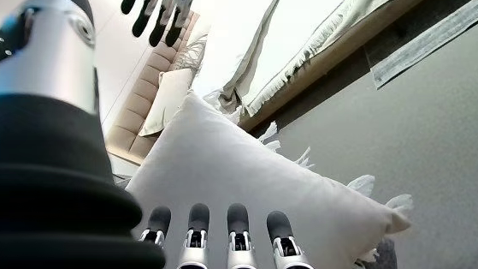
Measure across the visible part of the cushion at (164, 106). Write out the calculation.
Real span ≈ 59.9 cm
Edges: (156, 132), (178, 69)
Span in the image = √((178 - 156)² + (132 - 69)²) = 67 px
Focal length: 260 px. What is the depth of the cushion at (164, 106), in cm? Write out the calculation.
Distance from the camera = focal length · real span / span in the image = 260 · 59.9 / 67 = 232.4 cm
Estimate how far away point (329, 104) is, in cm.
116.7
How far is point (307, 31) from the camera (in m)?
1.01
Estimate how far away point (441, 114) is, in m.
0.74
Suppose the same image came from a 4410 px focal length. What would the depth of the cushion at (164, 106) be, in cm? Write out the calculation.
Distance from the camera = focal length · real span / span in the image = 4410 · 59.9 / 67 = 3942.7 cm
